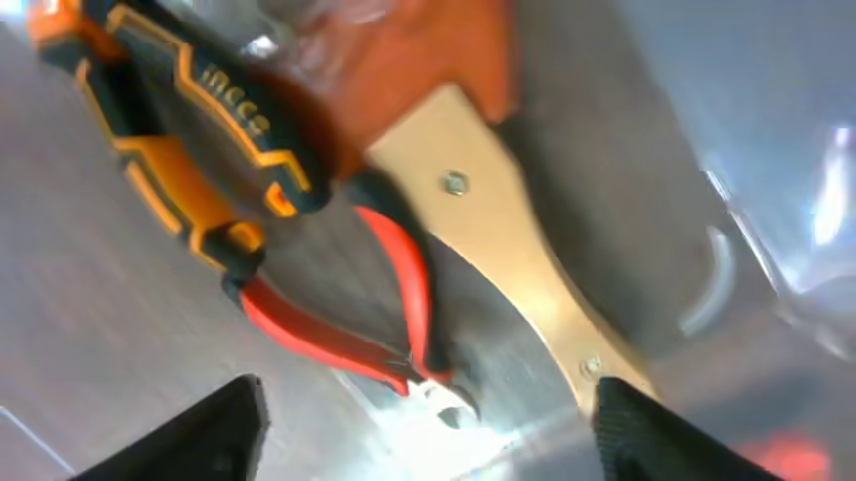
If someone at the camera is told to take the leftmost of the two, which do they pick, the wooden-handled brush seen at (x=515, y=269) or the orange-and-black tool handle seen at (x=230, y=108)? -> the orange-and-black tool handle
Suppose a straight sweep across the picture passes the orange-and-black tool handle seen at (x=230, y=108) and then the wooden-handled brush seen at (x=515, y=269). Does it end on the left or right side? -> right
